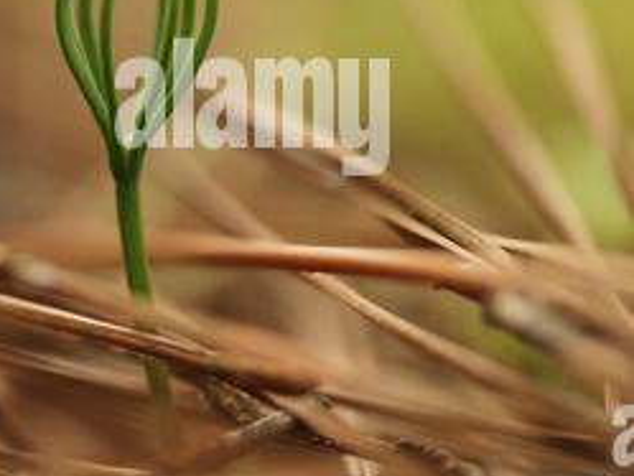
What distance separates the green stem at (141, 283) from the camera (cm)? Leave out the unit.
13.0

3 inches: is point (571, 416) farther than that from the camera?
Yes

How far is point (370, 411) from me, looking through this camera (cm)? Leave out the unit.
12.9

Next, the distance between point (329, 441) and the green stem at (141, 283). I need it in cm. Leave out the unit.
1.4

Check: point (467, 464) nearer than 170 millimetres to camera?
Yes

